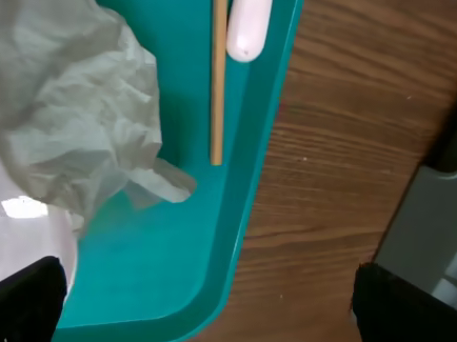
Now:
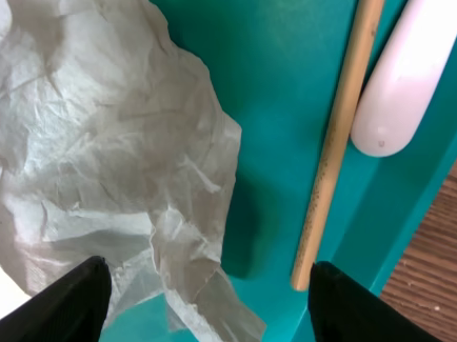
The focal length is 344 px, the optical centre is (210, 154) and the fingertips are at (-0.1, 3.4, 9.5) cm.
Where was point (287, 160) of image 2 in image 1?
[190, 76]
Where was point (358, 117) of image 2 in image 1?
[229, 37]
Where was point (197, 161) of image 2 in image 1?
[131, 83]
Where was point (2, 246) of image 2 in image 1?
[10, 167]
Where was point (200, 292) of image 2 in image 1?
[154, 164]
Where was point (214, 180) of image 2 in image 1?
[145, 92]
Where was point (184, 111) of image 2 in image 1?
[116, 49]
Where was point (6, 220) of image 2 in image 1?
[8, 149]
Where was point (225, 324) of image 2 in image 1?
[172, 177]
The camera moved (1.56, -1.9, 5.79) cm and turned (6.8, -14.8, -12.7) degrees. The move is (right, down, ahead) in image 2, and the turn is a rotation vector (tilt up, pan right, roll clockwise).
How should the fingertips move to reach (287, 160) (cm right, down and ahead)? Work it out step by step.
In image 1: (190, 76)
Lens distortion: small
Without the rotation = (190, 76) rotated by (-6.8, 14.8, 12.7) degrees = (292, 124)
Parallax in y = 124 - 160 = -36 px
Pixels from centre = 124 - 154 = -30 px
Depth = (focal length * move down - pixels from centre * move ahead) / parallax = (344 * (-1.9) - (-30) * 5.79) / (-36) = (-653.6 - (-173.7)) / (-36) = -479.9 / (-36) = 13.3 cm
Right of the camera = (x - centre x) * depth / focal length = (287 - 210) * 13.3 / 344 = 3.0 cm
Down from the camera = (y - centre y) * depth / focal length = (160 - 154) * 13.3 / 344 = 0.2 cm
From the fingertips = (right, down, depth) - fingertips = (3.0, 0.2, 13.3) - (-0.1, 3.4, 9.5) = (3.1, -3.2, 3.8) cm
Between the fingers? no
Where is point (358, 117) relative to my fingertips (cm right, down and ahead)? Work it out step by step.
In image 1: (229, 37)
Lens distortion: small
Without the rotation = (229, 37) rotated by (-6.8, 14.8, 12.7) degrees = (341, 93)
Parallax in y = 93 - 117 = -24 px
Pixels from centre = 93 - 154 = -61 px
Depth = (focal length * move down - pixels from centre * move ahead) / parallax = (344 * (-1.9) - (-61) * 5.79) / (-24) = (-653.6 - (-353.19)) / (-24) = -300.41 / (-24) = 12.5 cm
Right of the camera = (x - centre x) * depth / focal length = (358 - 210) * 12.5 / 344 = 5.4 cm
Down from the camera = (y - centre y) * depth / focal length = (117 - 154) * 12.5 / 344 = -1.3 cm
From the fingertips = (right, down, depth) - fingertips = (5.4, -1.3, 12.5) - (-0.1, 3.4, 9.5) = (5.5, -4.7, 3.0) cm
Between the fingers? no
